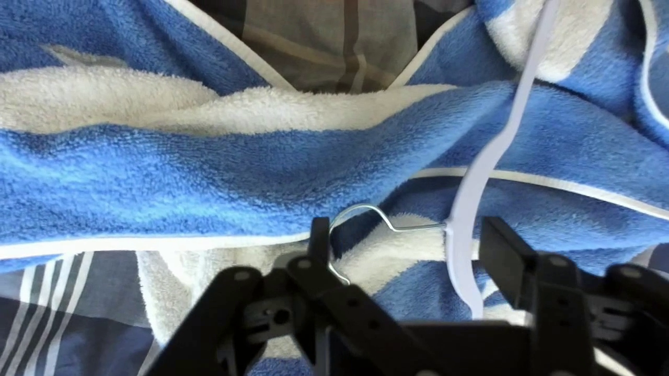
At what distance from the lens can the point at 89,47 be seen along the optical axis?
8.50 inches

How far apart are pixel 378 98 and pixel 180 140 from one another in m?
0.118

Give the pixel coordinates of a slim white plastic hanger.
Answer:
(462,214)

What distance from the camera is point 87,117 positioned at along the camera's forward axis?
0.617ft

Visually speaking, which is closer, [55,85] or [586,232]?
[55,85]

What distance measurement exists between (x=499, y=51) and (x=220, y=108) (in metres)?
0.201

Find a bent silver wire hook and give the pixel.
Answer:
(417,228)

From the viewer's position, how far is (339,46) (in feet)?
0.841

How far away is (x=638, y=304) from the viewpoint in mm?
106

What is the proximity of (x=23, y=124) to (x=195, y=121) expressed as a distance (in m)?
0.075

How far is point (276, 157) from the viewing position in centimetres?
20.6

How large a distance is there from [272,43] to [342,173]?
0.105 metres

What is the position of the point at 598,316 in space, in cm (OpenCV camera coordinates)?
(7.8, 3.8, 11.4)

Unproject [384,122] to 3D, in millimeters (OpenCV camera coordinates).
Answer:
(29, -41, 232)

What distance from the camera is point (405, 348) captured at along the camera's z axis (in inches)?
3.00

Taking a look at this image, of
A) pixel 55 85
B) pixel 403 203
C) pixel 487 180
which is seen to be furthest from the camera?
pixel 487 180

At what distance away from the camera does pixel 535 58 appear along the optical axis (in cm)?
26.8

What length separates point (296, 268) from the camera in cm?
11.9

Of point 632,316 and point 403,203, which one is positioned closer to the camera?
point 632,316
